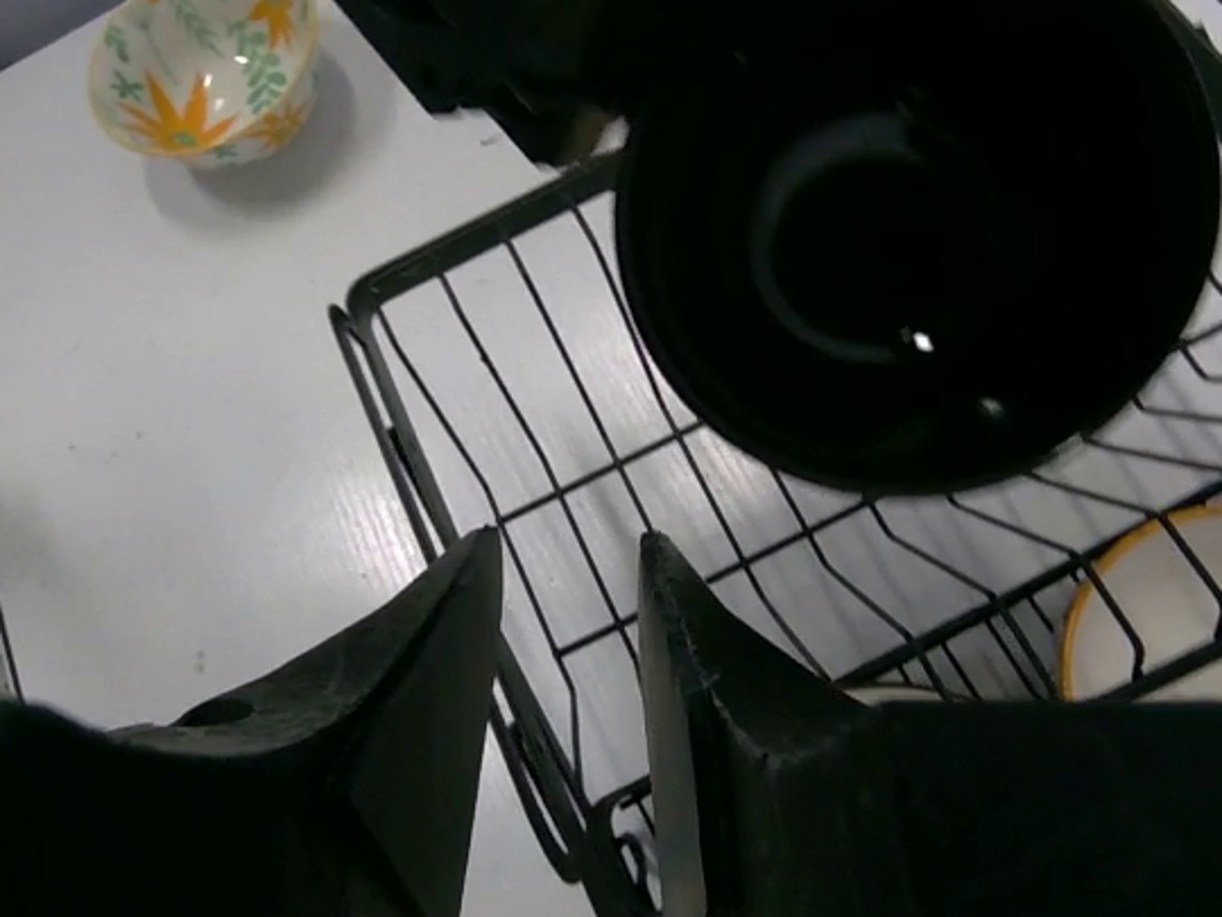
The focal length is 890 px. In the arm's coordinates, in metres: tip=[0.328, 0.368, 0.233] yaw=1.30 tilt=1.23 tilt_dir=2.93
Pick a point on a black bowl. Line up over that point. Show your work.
Black bowl: pixel (919, 232)
Spot straight below the gripper: (682, 674)
Error right in the image ≈ 0.074 m
Error up in the image ≈ 0.085 m
Image right, in the arm's axes = (cos(yaw), sin(yaw)) = (cos(1.30), sin(1.30)) = (0.267, 0.964)
Image up, in the arm's axes = (-sin(yaw), cos(yaw)) = (-0.964, 0.267)
Move = error right × image right + error up × image up = 0.074 × (0.267, 0.964) + 0.085 × (-0.964, 0.267) = (-0.062, 0.094) m
Goal = tip + move = (0.328, 0.368) + (-0.062, 0.094) = (0.266, 0.462) m
Distance to move = √((-0.062)² + 0.094²) = 0.113 m
Lined up before moving (within 0.02 m)? 0.113 ≥ 0.02, so no
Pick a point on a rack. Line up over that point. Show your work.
Rack: pixel (521, 410)
Spot straight below the gripper: (682, 674)
Error right in the image ≈ -0.068 m
Error up in the image ≈ 0.115 m
Image right, in the arm's axes = (cos(yaw), sin(yaw)) = (cos(1.30), sin(1.30)) = (0.267, 0.964)
Image up, in the arm's axes = (-sin(yaw), cos(yaw)) = (-0.964, 0.267)
Move = error right × image right + error up × image up = -0.068 × (0.267, 0.964) + 0.115 × (-0.964, 0.267) = (-0.129, -0.035) m
Goal = tip + move = (0.328, 0.368) + (-0.129, -0.035) = (0.199, 0.333) m
Distance to move = √((-0.129)² + (-0.035)²) = 0.134 m
Lined up before moving (within 0.02 m)? 0.134 ≥ 0.02, so no
